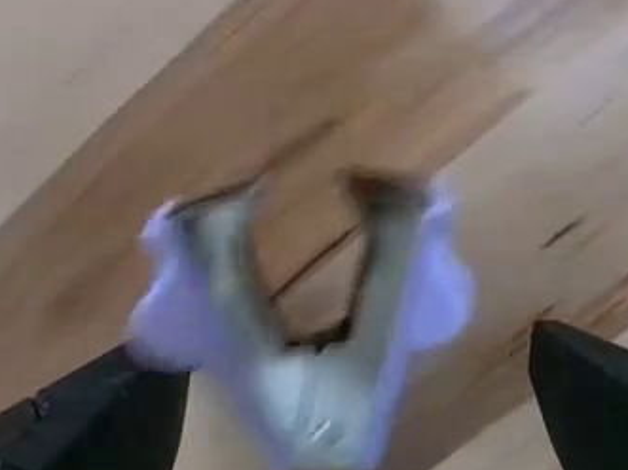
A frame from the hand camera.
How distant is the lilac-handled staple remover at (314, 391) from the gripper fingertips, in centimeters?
1.4 centimeters
